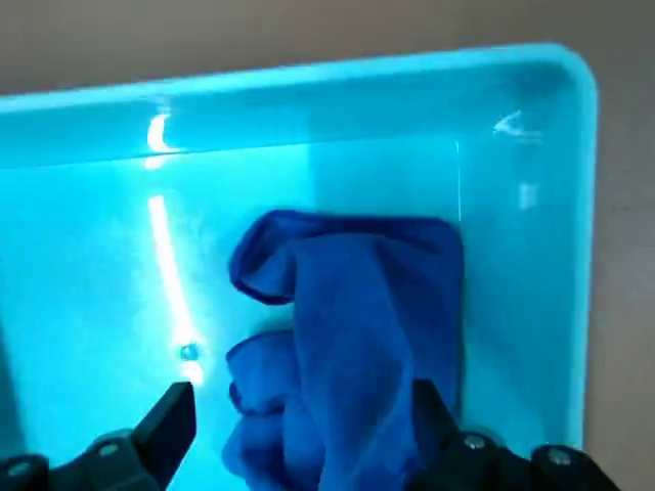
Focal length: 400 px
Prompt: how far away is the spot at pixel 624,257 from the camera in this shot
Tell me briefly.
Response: Close to 20.0 cm.

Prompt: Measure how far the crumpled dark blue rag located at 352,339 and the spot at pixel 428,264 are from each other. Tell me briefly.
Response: 5.1 cm

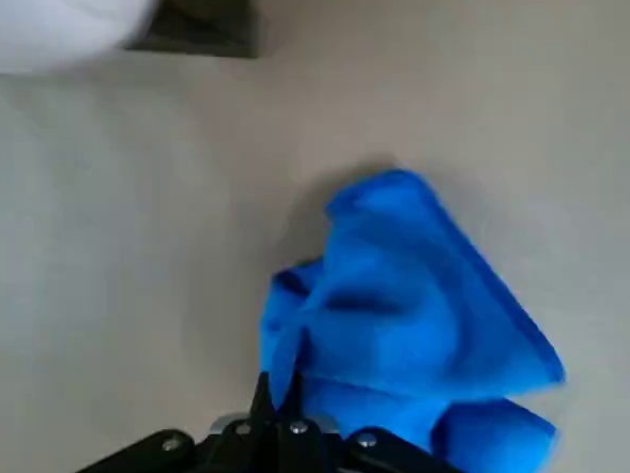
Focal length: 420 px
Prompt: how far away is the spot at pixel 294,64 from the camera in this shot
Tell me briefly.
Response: Close to 18.2 cm.

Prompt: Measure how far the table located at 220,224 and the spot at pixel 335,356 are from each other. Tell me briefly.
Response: 8.4 cm

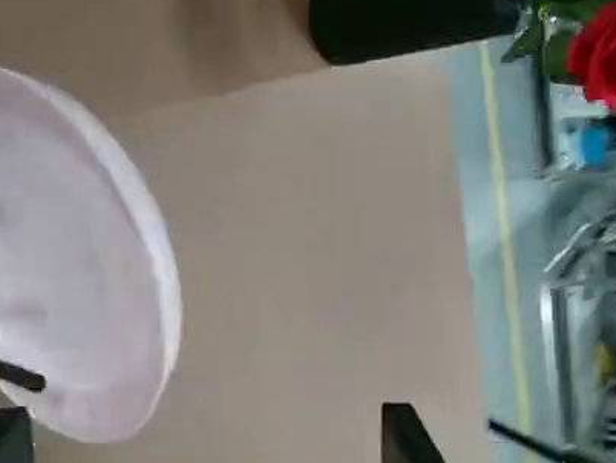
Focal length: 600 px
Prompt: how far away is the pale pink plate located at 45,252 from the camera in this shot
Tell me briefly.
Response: Close to 28.1 cm.

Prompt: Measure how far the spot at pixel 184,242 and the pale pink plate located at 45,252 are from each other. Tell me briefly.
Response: 19.0 cm

